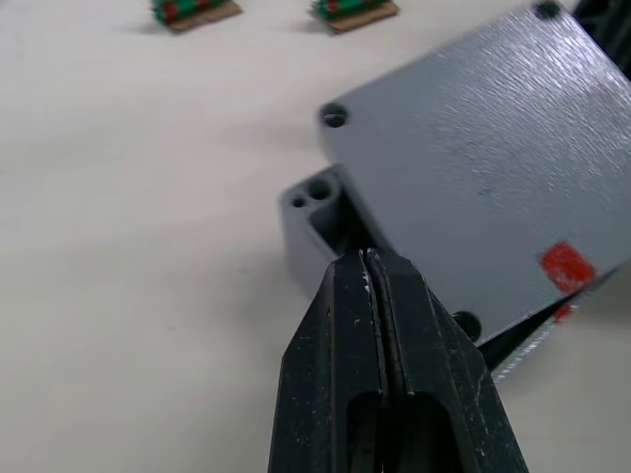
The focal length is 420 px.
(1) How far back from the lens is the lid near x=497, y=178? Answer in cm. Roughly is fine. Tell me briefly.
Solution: The depth of the lid near x=497, y=178 is 10 cm.
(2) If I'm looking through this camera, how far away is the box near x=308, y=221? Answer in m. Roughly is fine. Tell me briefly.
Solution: The estimated depth of the box near x=308, y=221 from the camera is 0.11 m.
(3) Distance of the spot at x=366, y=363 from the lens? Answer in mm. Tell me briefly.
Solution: The range from the camera to the spot at x=366, y=363 is 61 mm.
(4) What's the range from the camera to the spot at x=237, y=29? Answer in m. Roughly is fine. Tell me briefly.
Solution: Along the camera's viewing axis, the spot at x=237, y=29 is 0.23 m out.
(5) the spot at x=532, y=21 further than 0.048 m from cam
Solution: yes
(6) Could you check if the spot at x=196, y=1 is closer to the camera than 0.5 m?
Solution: yes
